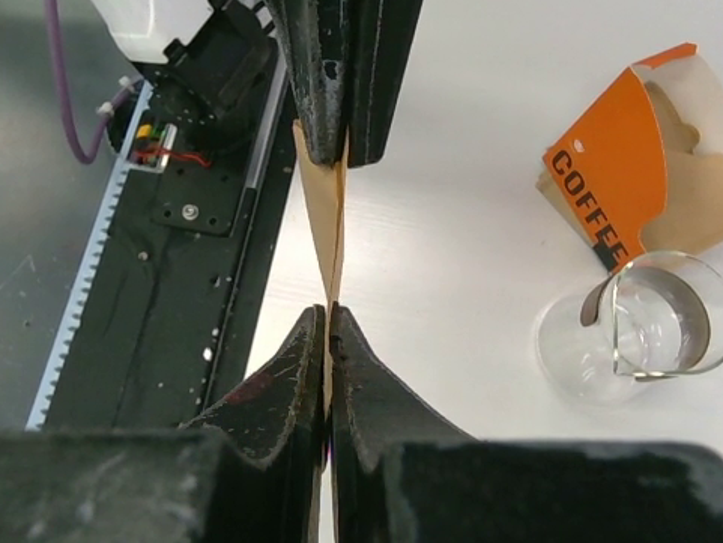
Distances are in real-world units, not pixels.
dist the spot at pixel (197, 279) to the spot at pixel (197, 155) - 108 mm
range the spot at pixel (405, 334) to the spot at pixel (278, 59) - 282 mm
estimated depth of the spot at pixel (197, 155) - 500 mm
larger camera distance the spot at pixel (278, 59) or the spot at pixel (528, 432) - the spot at pixel (278, 59)
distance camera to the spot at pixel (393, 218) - 499 mm
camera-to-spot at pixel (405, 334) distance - 472 mm
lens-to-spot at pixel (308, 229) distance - 497 mm
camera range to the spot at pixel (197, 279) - 482 mm
